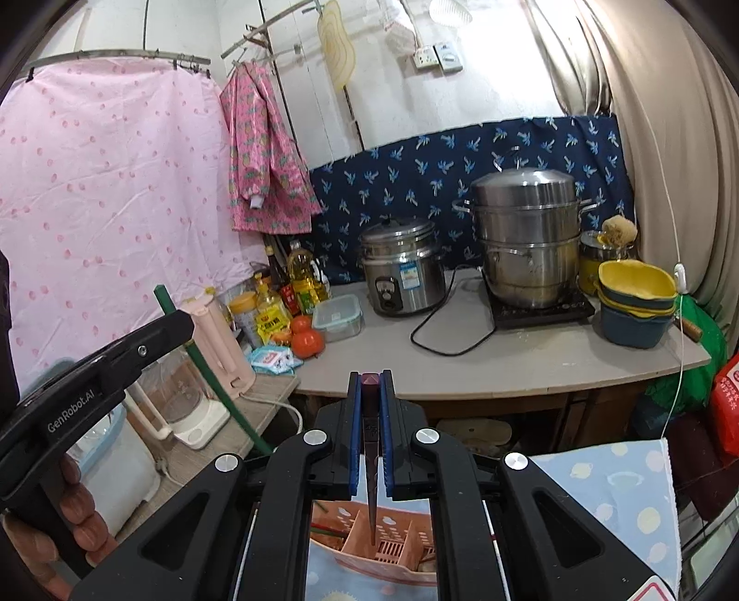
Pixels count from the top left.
What's the camera's distance to the point at 489,308 (mm)?

783

What's the camera's distance to the point at 241,260 (mm)?

1009

What's the camera's distance to the point at 425,257 (mm)?

777

What's the camera's distance to the point at 390,118 (mm)?

916

What's the camera's distance to the point at 414,364 (mm)?

652

What's the camera's distance to the point at 495,291 (mm)?

699

